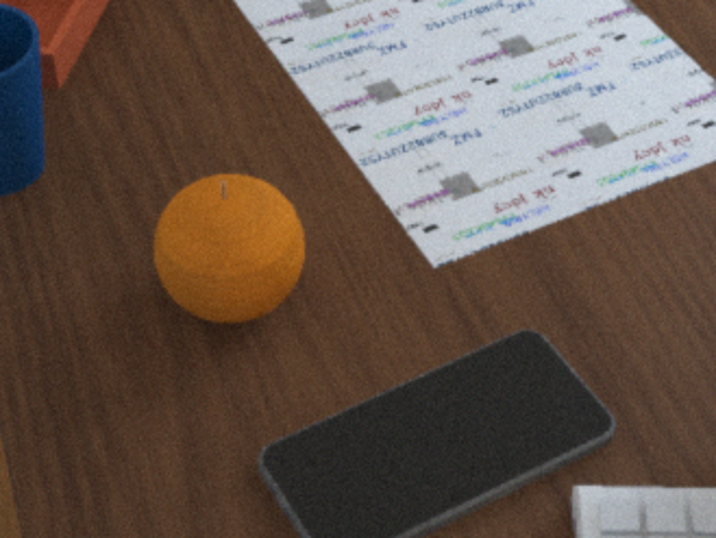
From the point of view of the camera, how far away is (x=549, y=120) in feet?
2.759

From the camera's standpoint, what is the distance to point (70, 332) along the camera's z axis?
740 millimetres

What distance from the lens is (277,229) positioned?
707 mm

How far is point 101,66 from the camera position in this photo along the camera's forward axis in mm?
878

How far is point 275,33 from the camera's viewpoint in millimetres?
897

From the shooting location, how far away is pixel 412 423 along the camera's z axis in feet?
2.262
